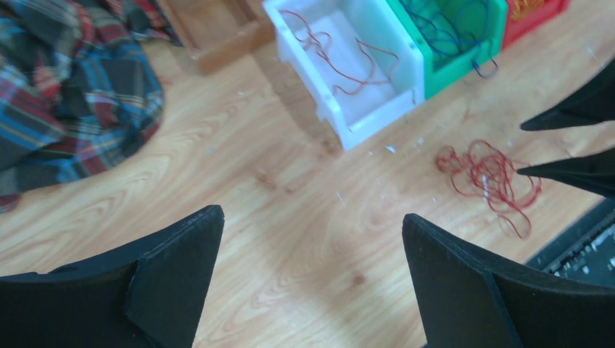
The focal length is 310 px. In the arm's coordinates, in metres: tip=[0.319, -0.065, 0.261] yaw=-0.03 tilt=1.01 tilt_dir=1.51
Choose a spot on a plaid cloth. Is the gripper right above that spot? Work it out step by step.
Plaid cloth: at (82, 90)
Spot straight below the gripper: (303, 218)
Offset right in the picture ≈ -0.260 m
Offset up in the picture ≈ 0.141 m
Picture right, in the arm's axes = (cos(yaw), sin(yaw)) = (cos(-0.03), sin(-0.03)) = (1.000, -0.030)
Picture up, in the arm's axes = (-sin(yaw), cos(yaw)) = (0.030, 1.000)
Move = offset right · picture right + offset up · picture up = -0.260 · (1.000, -0.030) + 0.141 · (0.030, 1.000) = (-0.256, 0.149) m
Goal = tip + move = (0.319, -0.065) + (-0.256, 0.149) = (0.063, 0.084) m
Distance to move = √((-0.256)² + 0.149²) = 0.296 m
Lined up (within 0.02 m)? 0.296 ≥ 0.02, so no
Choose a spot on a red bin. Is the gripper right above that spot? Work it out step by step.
Red bin: at (530, 19)
Spot straight below the gripper: (303, 218)
Offset right in the picture ≈ 0.281 m
Offset up in the picture ≈ 0.256 m
Picture right, in the arm's axes = (cos(yaw), sin(yaw)) = (cos(-0.03), sin(-0.03)) = (1.000, -0.030)
Picture up, in the arm's axes = (-sin(yaw), cos(yaw)) = (0.030, 1.000)
Move = offset right · picture right + offset up · picture up = 0.281 · (1.000, -0.030) + 0.256 · (0.030, 1.000) = (0.289, 0.248) m
Goal = tip + move = (0.319, -0.065) + (0.289, 0.248) = (0.608, 0.183) m
Distance to move = √(0.289² + 0.248²) = 0.381 m
Lined up (within 0.02 m)? 0.381 ≥ 0.02, so no
